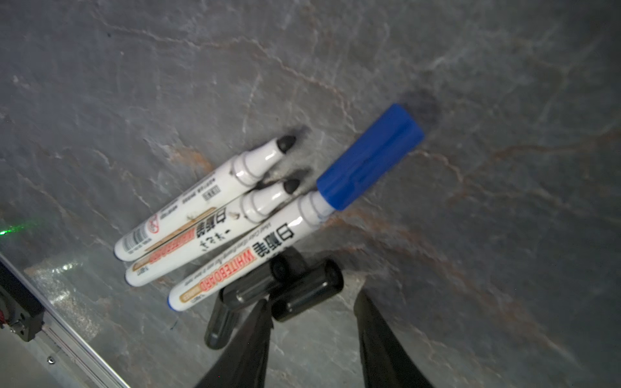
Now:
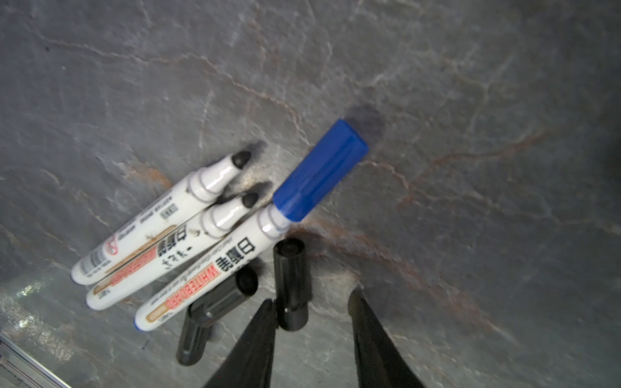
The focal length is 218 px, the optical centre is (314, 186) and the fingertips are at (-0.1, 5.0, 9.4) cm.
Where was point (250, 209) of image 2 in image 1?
[290, 195]
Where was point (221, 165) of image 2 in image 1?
[265, 148]
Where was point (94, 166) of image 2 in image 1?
[141, 148]
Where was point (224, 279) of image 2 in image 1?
[258, 265]
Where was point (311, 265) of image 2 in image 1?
[347, 259]
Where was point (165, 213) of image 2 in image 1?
[207, 195]
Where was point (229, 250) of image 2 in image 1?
[267, 236]
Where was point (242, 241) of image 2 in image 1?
[281, 227]
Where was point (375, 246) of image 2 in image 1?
[418, 243]
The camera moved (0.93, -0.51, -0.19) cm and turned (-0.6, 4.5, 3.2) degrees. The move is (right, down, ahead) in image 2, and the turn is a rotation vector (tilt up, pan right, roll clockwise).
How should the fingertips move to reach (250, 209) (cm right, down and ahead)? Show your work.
Same point in image 1: (290, 195)
Lens distortion: small
Corrected for the turn = (290, 195) rotated by (0.6, -4.5, -3.2) degrees = (273, 195)
Disparity in x = 273 - 250 = 23 px
Pixels from centre = 273 - 314 = -41 px
Depth = (focal length · move right - pixels from centre · move ahead) / disparity = (218 · 0.93 - (-41) · (-0.19)) / 23 = (202.74 - 7.79) / 23 = 194.95 / 23 = 8.5 cm
Right of the camera = (x - centre x) · depth / focal length = (250 - 314) · 8.5 / 218 = -2.5 cm
Down from the camera = (y - centre y) · depth / focal length = (209 - 186) · 8.5 / 218 = 0.9 cm
Offset = (right, down, depth) - fingertips = (-2.5, 0.9, 8.5) - (-0.1, 5.0, 9.4) = (-2.4, -4.1, -0.9) cm
Would closing now pinch that exact spot? no
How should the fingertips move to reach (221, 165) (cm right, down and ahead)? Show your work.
Same point in image 1: (265, 148)
Lens distortion: small
Corrected for the turn = (265, 148) rotated by (0.6, -4.5, -3.2) degrees = (244, 148)
Disparity in x = 244 - 221 = 23 px
Pixels from centre = 244 - 314 = -70 px
Depth = (focal length · move right - pixels from centre · move ahead) / disparity = (218 · 0.93 - (-70) · (-0.19)) / 23 = (202.74 - 13.3) / 23 = 189.44 / 23 = 8.2 cm
Right of the camera = (x - centre x) · depth / focal length = (221 - 314) · 8.2 / 218 = -3.5 cm
Down from the camera = (y - centre y) · depth / focal length = (165 - 186) · 8.2 / 218 = -0.8 cm
Offset = (right, down, depth) - fingertips = (-3.5, -0.8, 8.2) - (-0.1, 5.0, 9.4) = (-3.4, -5.8, -1.2) cm
Would closing now pinch that exact spot? no
